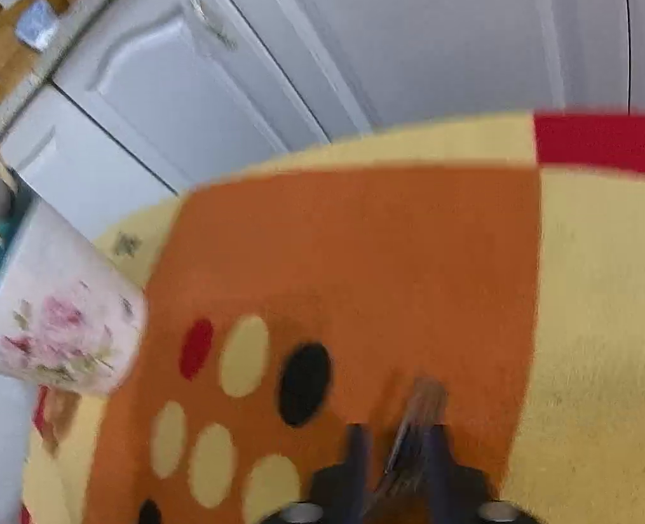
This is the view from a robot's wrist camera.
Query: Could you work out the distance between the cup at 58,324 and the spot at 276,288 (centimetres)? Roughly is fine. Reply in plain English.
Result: Best guess: 14 cm.
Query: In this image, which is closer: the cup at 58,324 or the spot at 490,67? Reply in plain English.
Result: The closer one is the cup at 58,324.
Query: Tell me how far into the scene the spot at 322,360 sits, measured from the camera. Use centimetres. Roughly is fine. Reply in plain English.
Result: Roughly 16 cm from the viewpoint.
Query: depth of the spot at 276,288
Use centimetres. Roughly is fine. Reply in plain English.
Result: I'd say 20 cm.
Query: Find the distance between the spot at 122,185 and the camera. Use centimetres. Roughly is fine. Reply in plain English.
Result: It's 78 cm away.
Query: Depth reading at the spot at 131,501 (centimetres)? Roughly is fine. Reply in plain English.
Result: 18 cm.
